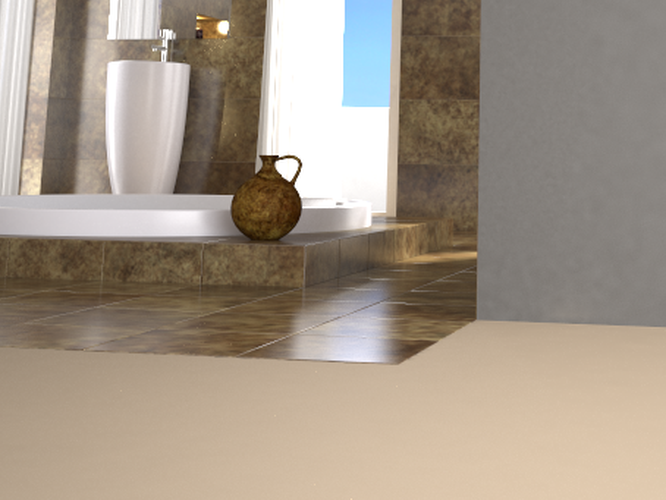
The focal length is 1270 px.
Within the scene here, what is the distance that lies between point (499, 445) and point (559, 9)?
1.57 m

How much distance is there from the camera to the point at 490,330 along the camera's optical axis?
10.2 ft

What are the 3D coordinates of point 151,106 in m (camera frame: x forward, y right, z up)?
(7.29, -1.01, 0.79)

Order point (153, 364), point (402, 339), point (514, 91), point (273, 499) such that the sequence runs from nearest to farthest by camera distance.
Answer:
1. point (273, 499)
2. point (153, 364)
3. point (402, 339)
4. point (514, 91)

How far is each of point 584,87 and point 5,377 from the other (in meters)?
1.50

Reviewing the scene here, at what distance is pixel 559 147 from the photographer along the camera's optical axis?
3200mm

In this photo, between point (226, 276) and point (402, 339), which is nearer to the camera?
point (402, 339)

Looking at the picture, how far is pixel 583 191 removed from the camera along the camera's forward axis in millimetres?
3188

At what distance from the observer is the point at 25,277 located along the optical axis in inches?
172

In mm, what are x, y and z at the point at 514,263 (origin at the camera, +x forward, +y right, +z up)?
(3254, 448, -36)

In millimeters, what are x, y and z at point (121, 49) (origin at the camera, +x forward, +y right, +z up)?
(7784, -1279, 1187)

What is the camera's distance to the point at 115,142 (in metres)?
7.37

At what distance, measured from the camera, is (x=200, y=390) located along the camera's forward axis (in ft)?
7.70

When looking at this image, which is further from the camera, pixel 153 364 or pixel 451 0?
pixel 451 0

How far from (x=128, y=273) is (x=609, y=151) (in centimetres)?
174

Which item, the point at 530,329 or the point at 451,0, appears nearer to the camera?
the point at 530,329

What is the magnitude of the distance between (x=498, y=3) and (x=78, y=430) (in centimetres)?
166

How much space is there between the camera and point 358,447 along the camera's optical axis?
190 centimetres

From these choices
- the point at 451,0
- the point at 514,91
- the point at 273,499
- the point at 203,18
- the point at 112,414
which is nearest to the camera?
the point at 273,499

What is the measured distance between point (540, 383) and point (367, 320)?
933 mm

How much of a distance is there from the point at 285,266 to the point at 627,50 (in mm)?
1406

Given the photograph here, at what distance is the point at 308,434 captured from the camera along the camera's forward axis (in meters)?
1.99

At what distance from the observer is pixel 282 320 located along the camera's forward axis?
3283mm
